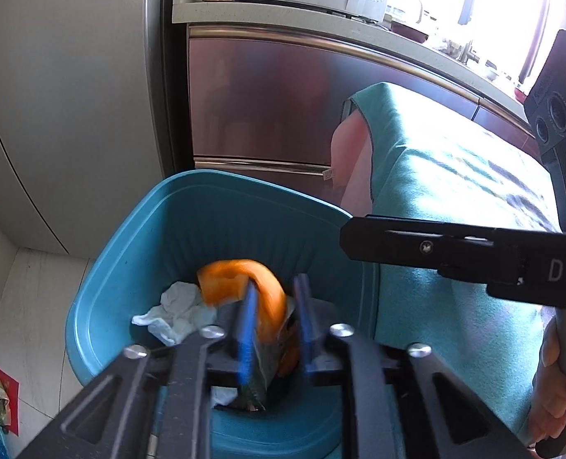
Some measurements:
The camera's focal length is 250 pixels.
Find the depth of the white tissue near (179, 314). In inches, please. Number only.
9.7
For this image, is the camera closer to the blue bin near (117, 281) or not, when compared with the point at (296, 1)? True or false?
true
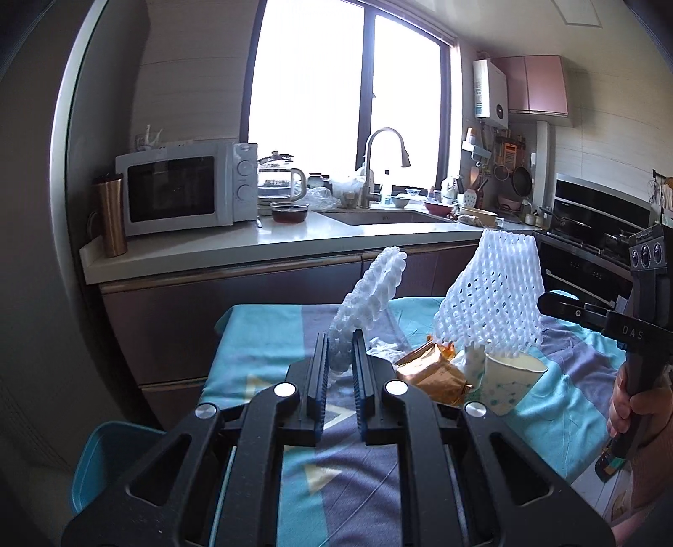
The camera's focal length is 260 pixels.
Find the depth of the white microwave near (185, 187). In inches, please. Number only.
23.9
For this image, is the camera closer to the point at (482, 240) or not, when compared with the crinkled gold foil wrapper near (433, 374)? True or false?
true
